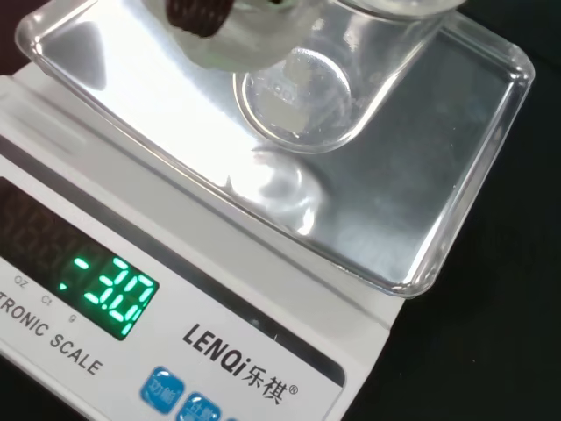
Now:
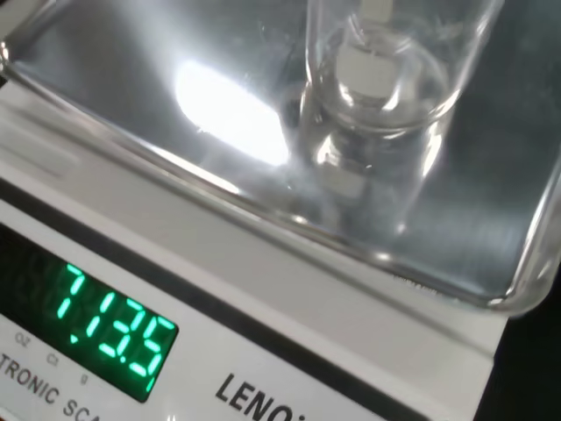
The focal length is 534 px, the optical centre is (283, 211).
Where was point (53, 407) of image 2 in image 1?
[42, 339]
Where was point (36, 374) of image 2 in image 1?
[29, 311]
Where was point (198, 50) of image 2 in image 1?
[197, 68]
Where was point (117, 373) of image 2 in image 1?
[99, 316]
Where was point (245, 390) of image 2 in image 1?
[207, 337]
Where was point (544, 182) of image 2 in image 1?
[439, 209]
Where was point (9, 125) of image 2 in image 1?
[25, 102]
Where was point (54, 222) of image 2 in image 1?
[61, 188]
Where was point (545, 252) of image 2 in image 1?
[433, 259]
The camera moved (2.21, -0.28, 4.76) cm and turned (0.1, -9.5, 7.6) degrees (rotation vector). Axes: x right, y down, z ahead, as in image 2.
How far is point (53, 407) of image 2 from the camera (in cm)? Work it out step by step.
Match in image 1: (42, 339)
Lens distortion: small
Without the rotation = (42, 339) rotated by (-0.1, 9.5, -7.6) degrees = (159, 356)
Parallax in x = 159 - 53 = 106 px
Pixels from centre = 159 - 283 = -124 px
Depth = (focal length * move right - pixels from centre * move ahead) / parallax = (534 * 2.21 - (-124) * 4.76) / 106 = (1180.14 - (-590.24)) / 106 = 1770.38 / 106 = 16.7 cm
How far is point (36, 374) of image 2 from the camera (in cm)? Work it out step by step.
Match in image 1: (29, 311)
Lens distortion: small
Without the rotation = (29, 311) rotated by (-0.1, 9.5, -7.6) degrees = (144, 331)
Parallax in x = 144 - 36 = 108 px
Pixels from centre = 144 - 283 = -139 px
Depth = (focal length * move right - pixels from centre * move ahead) / parallax = (534 * 2.21 - (-139) * 4.76) / 108 = (1180.14 - (-661.64)) / 108 = 1841.78 / 108 = 17.1 cm
